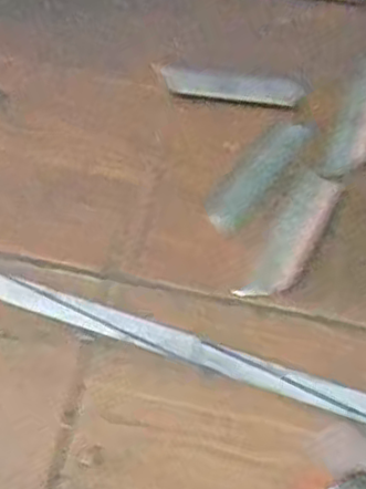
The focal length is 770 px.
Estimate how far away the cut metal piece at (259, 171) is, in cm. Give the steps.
Endpoints: (301, 122), (215, 227)
True size: about 12.7 cm
Size in pixels = sqrt((301 - 215)^2 + (227 - 122)^2) = 136 px
Depth = focal length * true size / size in pixels = 770 * 12.7 / 136 = 71.9 cm
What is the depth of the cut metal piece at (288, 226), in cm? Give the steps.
Endpoints: (325, 177), (258, 298)
True size: about 12.6 cm
Size in pixels = sqrt((325 - 258)^2 + (298 - 177)^2) = 138 px
Depth = focal length * true size / size in pixels = 770 * 12.6 / 138 = 70.3 cm
